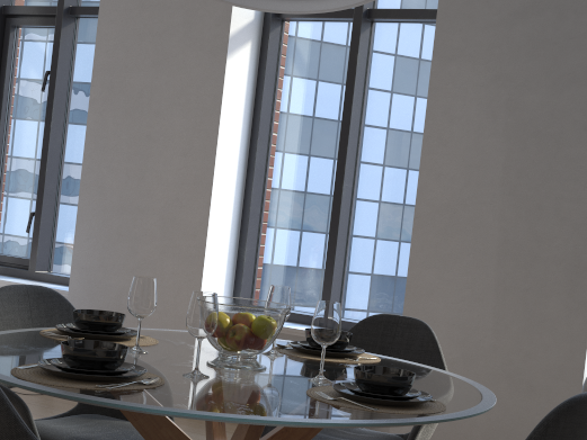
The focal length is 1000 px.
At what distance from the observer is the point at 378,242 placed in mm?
5895

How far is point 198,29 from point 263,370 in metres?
3.61

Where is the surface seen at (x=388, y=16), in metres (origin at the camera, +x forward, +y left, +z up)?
(5.88, -0.56, 1.20)

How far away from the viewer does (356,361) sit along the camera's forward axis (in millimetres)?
3205

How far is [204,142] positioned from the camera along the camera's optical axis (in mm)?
5987

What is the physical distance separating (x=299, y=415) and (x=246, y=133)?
410 centimetres

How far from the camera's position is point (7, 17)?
293 inches

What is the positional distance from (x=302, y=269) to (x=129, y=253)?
106cm

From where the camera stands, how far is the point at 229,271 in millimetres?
6175

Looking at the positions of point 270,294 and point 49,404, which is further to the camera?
point 49,404

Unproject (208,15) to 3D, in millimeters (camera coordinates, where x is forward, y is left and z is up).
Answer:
(6023, 495, 1213)

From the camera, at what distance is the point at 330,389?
2.60 m

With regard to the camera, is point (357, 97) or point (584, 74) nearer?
point (584, 74)

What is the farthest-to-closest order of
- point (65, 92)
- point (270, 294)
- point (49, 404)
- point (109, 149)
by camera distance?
point (65, 92) > point (109, 149) > point (49, 404) > point (270, 294)

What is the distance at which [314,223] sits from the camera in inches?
241

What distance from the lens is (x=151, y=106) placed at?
20.3ft

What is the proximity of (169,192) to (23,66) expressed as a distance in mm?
1983

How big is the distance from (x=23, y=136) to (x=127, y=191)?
4.87 ft

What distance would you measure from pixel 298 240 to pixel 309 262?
160 millimetres

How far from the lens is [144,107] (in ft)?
20.4

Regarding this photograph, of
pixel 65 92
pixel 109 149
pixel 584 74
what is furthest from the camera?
pixel 65 92

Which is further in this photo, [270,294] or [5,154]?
[5,154]

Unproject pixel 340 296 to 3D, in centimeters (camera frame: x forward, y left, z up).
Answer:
(600, -29, -46)
